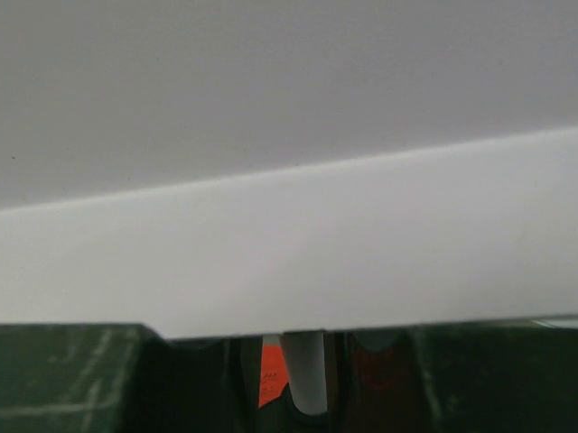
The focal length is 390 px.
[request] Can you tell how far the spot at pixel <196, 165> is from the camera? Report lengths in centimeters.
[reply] The spot at pixel <196, 165> sits 8 centimetres from the camera.
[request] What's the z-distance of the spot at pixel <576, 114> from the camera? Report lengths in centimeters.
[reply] From the lens, the spot at pixel <576, 114> is about 7 centimetres away.
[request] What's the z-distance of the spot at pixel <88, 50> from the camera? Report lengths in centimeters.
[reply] In camera coordinates, the spot at pixel <88, 50> has a depth of 7 centimetres.
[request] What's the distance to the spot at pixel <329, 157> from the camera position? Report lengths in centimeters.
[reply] Along the camera's viewing axis, the spot at pixel <329, 157> is 8 centimetres out.
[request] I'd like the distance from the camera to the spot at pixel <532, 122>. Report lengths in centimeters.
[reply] Seen from the camera, the spot at pixel <532, 122> lies at a depth of 7 centimetres.
